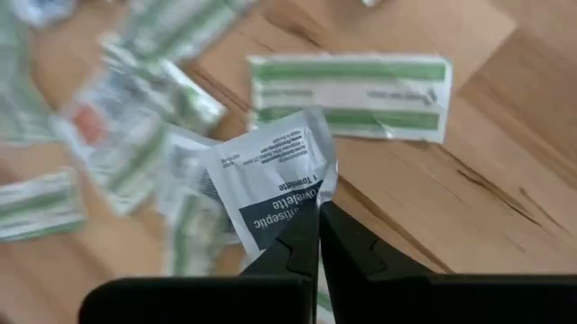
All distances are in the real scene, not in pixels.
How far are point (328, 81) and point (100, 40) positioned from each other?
4.61 inches

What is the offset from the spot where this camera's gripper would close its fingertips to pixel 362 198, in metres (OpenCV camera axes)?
(0.019, -0.002, 0.018)

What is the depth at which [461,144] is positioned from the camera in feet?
0.379

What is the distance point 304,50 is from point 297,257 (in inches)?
3.60

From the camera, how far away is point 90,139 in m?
0.154

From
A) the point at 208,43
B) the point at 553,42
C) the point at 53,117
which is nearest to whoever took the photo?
the point at 553,42

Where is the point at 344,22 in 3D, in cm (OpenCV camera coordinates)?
(2.1, -5.7, 11.9)

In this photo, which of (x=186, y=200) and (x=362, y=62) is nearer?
(x=362, y=62)

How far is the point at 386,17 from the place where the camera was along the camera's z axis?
116mm

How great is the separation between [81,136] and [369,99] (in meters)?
0.149

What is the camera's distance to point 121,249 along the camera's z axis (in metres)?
0.161

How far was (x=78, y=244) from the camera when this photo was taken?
167 millimetres

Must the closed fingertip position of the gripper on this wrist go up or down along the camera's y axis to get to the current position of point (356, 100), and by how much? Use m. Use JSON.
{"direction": "up", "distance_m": 0.044}

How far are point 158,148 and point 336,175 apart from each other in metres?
0.089

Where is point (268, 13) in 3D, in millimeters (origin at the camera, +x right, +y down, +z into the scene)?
(-11, -64, 126)

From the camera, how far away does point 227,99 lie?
5.32 inches

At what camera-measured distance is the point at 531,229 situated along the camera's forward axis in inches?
4.49

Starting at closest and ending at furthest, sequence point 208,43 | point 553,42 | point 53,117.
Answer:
point 553,42, point 208,43, point 53,117

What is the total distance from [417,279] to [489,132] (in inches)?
3.91

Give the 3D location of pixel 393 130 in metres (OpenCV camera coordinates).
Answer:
(0.041, -0.013, 0.120)

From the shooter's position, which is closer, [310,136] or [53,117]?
[310,136]

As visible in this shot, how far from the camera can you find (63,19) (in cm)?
14.8

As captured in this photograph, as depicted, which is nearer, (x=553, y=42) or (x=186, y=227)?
(x=553, y=42)

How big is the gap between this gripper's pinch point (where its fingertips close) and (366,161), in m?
0.032

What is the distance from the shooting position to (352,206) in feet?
0.422

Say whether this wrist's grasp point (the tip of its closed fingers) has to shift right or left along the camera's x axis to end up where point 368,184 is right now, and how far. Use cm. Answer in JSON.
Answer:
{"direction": "right", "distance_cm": 2.1}
